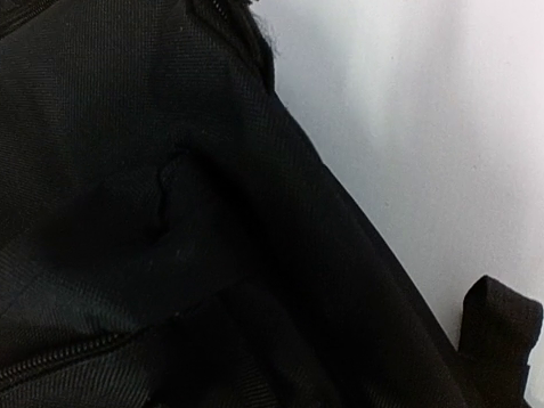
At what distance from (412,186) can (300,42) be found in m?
0.101

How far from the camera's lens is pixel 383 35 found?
0.637 ft

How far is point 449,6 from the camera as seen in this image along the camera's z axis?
0.602 ft

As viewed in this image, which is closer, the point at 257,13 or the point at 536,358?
the point at 536,358

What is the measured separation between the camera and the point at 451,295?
166 millimetres

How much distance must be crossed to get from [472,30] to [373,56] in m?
0.058

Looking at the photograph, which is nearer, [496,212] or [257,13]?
[496,212]

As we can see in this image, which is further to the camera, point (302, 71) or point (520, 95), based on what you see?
point (302, 71)

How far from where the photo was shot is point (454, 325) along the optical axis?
162mm

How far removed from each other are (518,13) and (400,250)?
0.483ft

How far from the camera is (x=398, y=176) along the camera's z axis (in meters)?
0.182

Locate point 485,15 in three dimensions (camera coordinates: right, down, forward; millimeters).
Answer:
(117, -103, 176)

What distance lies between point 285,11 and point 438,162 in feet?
0.408

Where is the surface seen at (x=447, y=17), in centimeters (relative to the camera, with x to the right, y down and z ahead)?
(9.6, -10.1, 18.3)

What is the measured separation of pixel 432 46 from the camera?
18.4cm

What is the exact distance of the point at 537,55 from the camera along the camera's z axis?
0.164m

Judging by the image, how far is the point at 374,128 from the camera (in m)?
0.190

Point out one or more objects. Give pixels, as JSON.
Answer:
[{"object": "strap", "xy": [496, 327]}]
